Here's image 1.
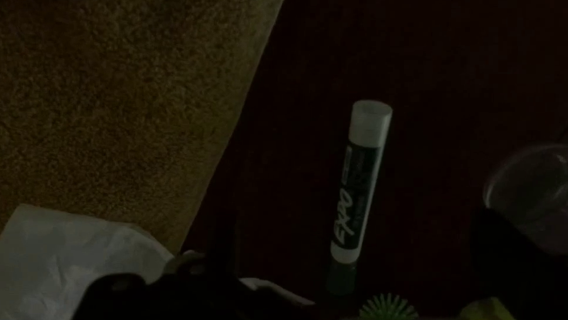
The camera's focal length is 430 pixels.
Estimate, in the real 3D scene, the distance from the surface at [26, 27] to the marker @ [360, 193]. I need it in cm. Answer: 16.3 cm.
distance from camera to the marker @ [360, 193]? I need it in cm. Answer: 21.5 cm.
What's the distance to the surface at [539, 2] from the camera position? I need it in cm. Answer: 19.2 cm.
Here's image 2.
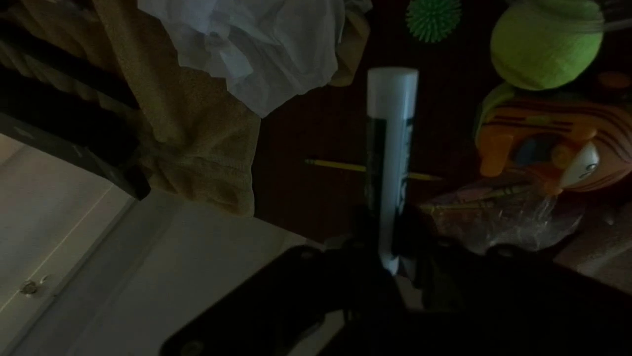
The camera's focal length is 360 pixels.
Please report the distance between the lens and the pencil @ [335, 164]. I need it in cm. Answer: 46.1 cm.
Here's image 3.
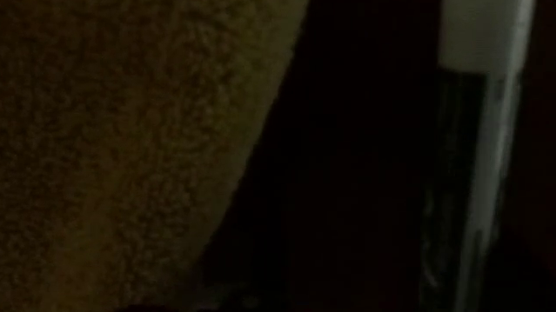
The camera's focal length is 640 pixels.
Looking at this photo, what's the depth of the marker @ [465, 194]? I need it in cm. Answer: 14.0 cm.
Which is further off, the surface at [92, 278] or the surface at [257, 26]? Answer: The surface at [92, 278].
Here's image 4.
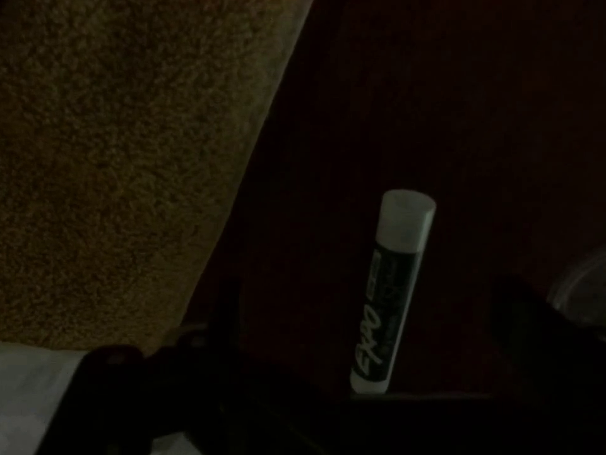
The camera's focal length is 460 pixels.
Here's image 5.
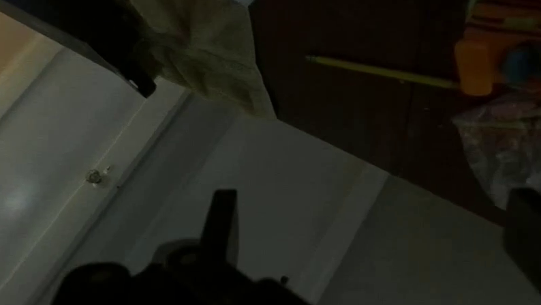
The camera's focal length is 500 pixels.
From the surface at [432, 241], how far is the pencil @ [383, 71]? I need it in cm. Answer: 139.8 cm.
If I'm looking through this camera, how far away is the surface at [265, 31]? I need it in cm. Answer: 52.9 cm.
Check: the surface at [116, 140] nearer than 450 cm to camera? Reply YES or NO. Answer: YES.
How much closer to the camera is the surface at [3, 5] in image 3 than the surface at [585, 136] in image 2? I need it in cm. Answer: 12.5 cm.
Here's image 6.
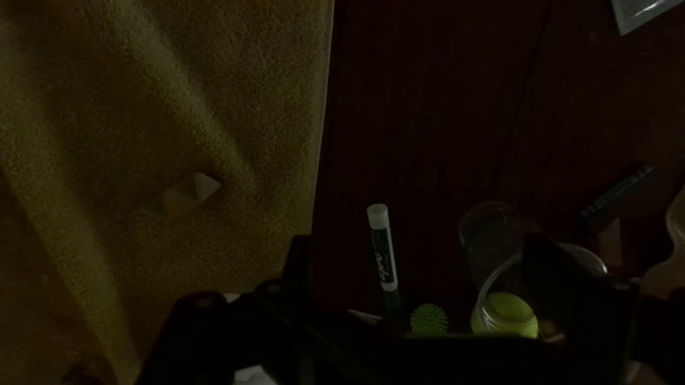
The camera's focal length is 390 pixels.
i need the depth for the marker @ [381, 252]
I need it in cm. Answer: 36.3 cm.
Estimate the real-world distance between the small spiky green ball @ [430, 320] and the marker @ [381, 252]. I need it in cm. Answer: 10.7 cm.
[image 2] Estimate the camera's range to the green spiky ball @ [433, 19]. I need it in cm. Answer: 27.2 cm.
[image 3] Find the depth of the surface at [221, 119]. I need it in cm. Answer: 13.0 cm.
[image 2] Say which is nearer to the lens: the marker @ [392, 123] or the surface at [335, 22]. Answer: The marker @ [392, 123].
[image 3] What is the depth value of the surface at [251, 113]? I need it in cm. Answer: 13.2 cm.
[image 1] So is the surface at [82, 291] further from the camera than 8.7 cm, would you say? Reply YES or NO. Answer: YES.
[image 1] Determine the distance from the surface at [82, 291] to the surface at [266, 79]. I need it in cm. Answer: 13.5 cm.
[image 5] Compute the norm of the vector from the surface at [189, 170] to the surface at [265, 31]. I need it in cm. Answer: 174.6 cm.
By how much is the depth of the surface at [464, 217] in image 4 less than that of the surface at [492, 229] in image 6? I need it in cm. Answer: 17.3 cm.
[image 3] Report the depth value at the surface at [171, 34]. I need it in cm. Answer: 12.5 cm.
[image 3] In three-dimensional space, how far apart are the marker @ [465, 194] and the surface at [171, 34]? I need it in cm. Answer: 7.1 cm.
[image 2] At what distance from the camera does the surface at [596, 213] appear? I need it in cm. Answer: 36.4 cm.
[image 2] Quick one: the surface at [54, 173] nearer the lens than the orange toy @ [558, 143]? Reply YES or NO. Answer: NO.
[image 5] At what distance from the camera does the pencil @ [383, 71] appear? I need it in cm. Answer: 45.8 cm.
